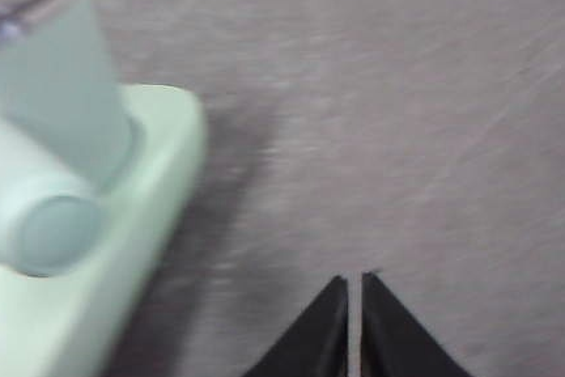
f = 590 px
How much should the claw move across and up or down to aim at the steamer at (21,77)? Left: 12.7 cm, up: 1.7 cm
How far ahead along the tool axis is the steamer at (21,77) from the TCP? 11.8 cm
